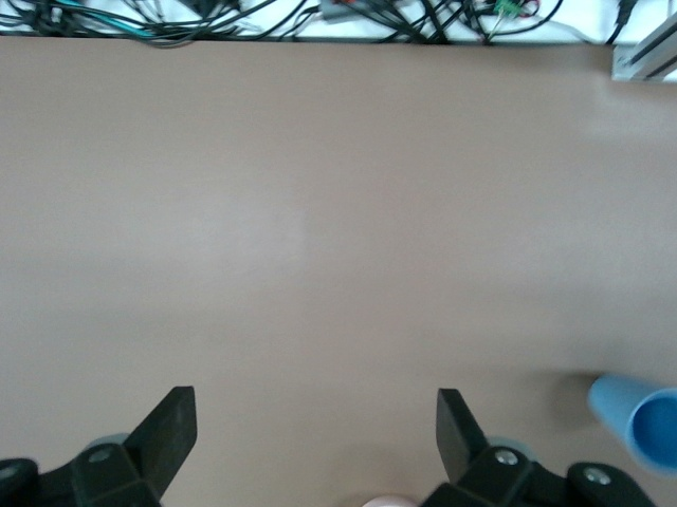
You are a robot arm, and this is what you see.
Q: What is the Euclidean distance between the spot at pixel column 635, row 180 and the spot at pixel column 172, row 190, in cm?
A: Close to 59.7 centimetres.
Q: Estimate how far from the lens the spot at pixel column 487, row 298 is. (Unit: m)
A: Its depth is about 0.518 metres.
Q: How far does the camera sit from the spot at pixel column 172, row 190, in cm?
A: I'd estimate 56.5 centimetres.
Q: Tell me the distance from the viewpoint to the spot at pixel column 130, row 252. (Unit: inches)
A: Depth: 22.5 inches.
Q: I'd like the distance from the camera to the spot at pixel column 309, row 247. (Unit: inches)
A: Estimated at 21.4 inches.
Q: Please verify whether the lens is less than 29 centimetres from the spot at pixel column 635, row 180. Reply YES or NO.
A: NO
